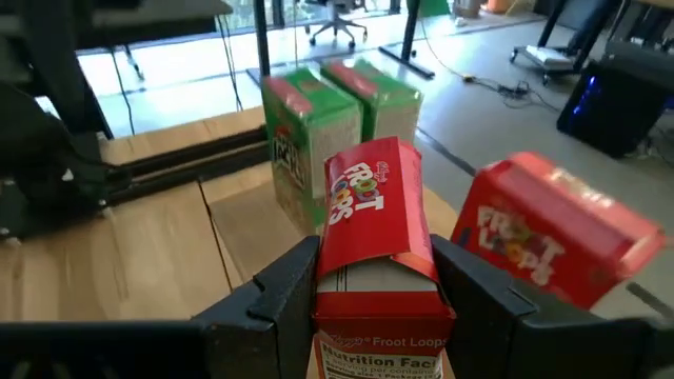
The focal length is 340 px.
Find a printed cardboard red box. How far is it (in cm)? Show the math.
Position in the image: (384, 316)
Edges: (319, 257), (431, 257)
Span in the image = 431 − 319 = 112 px
Physical span ≈ 2.9 cm
Depth = focal length × physical span ÷ span in the image = 340 × 2.9 ÷ 112 = 8.8 cm
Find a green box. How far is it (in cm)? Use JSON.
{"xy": [390, 99], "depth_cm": 22.3}
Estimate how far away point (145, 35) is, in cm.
75.3
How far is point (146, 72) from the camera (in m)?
2.72
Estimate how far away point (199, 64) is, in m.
2.88
